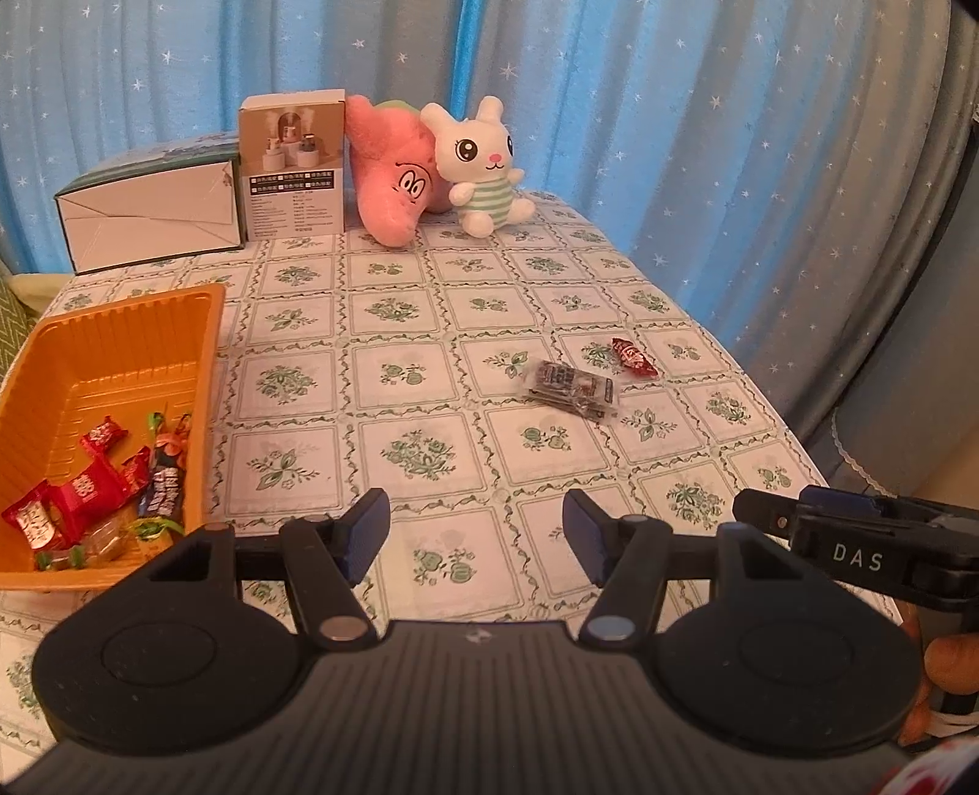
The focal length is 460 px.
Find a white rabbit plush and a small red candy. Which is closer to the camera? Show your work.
White rabbit plush: pixel (481, 169), depth ≈ 53.4 cm
Small red candy: pixel (634, 356), depth ≈ 42.3 cm
Depths: 42.3 < 53.4
Answer: small red candy
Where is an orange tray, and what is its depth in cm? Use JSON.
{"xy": [117, 343], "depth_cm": 32.2}
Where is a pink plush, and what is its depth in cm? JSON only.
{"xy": [395, 178], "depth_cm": 53.8}
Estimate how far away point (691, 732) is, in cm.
3.8
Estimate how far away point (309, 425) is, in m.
0.337
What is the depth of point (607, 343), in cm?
45.8
